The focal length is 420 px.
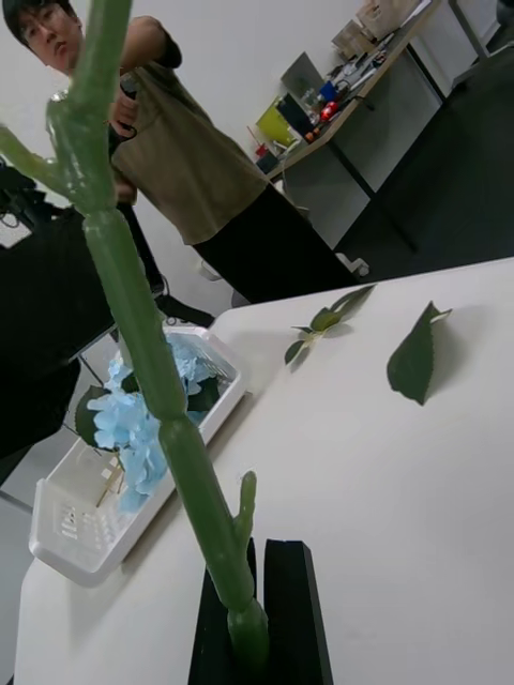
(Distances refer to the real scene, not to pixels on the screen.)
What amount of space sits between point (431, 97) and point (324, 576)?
11.053ft

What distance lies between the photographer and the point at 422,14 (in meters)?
2.040

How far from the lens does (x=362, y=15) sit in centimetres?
227.3

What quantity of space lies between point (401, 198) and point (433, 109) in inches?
35.74

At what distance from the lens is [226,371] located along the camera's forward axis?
659 mm

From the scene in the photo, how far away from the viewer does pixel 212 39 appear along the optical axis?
216.0cm

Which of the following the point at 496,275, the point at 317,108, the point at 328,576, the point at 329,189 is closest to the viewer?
the point at 328,576

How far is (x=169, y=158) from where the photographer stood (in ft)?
4.362

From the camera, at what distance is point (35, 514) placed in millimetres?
612

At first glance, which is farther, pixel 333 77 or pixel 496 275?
pixel 333 77

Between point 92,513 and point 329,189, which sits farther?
point 329,189

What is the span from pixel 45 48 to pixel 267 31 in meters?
1.466

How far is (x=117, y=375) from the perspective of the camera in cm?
65.5

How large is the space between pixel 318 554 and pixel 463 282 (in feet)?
1.003

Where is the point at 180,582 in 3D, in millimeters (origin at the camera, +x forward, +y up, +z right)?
(458, -263, -78)

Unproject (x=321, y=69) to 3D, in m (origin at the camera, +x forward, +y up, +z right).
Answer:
(2.435, 1.608, 0.410)

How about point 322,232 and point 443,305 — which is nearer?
point 443,305

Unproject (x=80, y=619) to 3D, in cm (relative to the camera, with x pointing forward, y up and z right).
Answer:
(56.5, -37.4, -23.2)

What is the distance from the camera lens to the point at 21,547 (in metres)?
2.079

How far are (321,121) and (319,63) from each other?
0.724m

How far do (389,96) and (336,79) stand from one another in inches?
25.47

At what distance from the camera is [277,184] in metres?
2.034

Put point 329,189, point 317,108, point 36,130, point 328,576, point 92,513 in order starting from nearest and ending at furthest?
1. point 328,576
2. point 92,513
3. point 36,130
4. point 317,108
5. point 329,189
